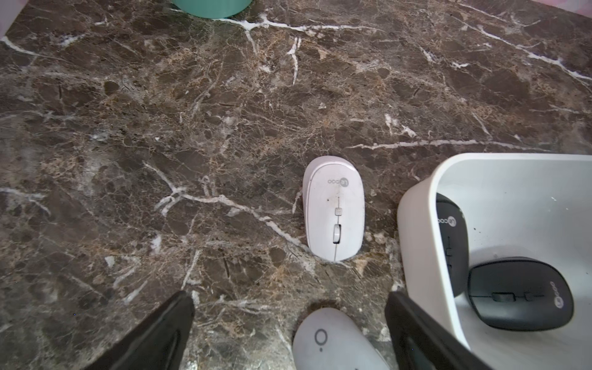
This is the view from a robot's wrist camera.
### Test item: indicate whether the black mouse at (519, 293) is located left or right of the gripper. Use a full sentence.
Relative to the gripper, the black mouse at (519, 293) is on the right.

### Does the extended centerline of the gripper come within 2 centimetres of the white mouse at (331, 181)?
no

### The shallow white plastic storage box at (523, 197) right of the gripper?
yes

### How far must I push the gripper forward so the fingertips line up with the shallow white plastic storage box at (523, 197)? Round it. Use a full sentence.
The approach-axis offset between the TCP and the shallow white plastic storage box at (523, 197) is 12 centimetres.

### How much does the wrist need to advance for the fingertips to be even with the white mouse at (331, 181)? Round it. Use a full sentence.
Along where the gripper points, the separation between its tips and the white mouse at (331, 181) is 11 centimetres.

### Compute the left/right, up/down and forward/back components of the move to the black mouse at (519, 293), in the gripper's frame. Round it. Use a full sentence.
Measured from the fingertips in the gripper frame, the black mouse at (519, 293) lies 20 centimetres to the right, 8 centimetres down and 6 centimetres forward.

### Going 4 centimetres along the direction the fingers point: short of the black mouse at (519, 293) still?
yes

